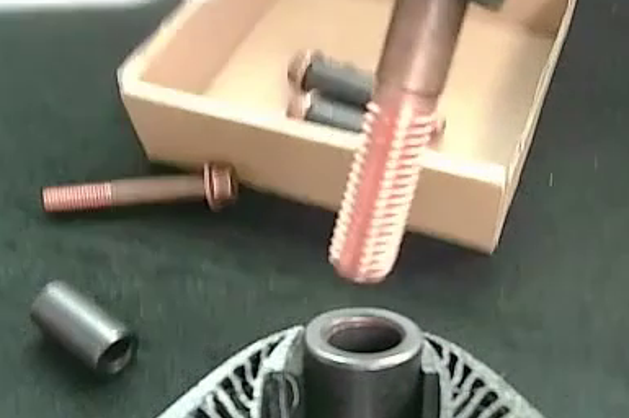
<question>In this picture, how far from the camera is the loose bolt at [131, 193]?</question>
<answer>11.9 in</answer>
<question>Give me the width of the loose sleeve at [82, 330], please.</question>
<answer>0.7 in</answer>
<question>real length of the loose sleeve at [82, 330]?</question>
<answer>1.5 in</answer>
